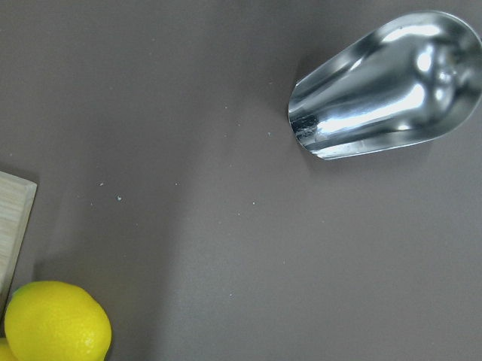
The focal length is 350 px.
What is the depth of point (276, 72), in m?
0.30
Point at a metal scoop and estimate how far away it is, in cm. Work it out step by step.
Position in the image: (402, 86)
Endpoints: (361, 38), (417, 142)
Apparent size = √((417 - 361)² + (142 - 38)²) = 118 px
True size ≈ 9.6 cm
Distance = focal length × true size / apparent size = 350 × 9.6 / 118 = 28.5 cm
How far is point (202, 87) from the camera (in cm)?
30.0
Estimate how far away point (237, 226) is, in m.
0.31
